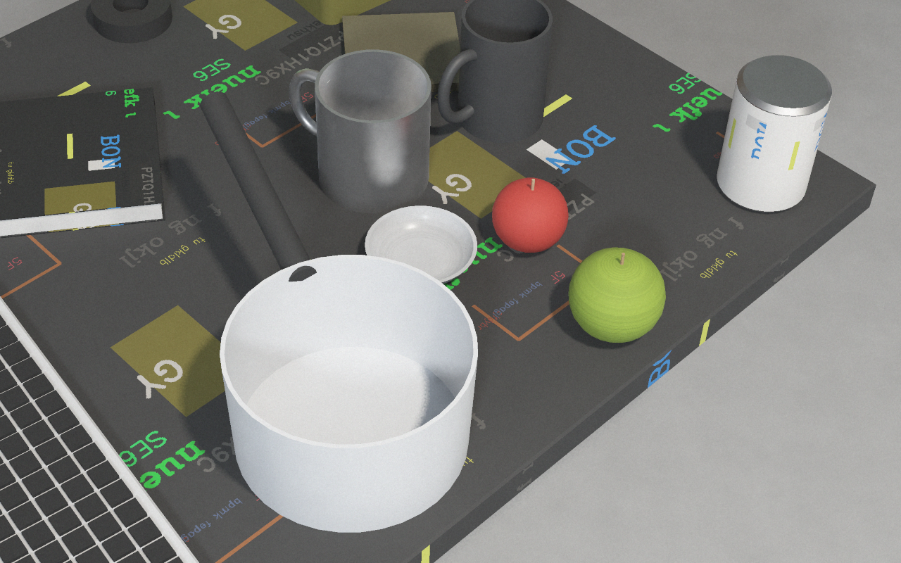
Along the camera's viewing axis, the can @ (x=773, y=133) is 1.18 meters out.
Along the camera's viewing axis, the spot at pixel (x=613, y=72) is 1.37 meters out.
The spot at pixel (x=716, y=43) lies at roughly 2.43 meters from the camera.
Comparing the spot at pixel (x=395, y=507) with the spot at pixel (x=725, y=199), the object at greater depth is the spot at pixel (x=725, y=199).
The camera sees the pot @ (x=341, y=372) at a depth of 1.11 meters.
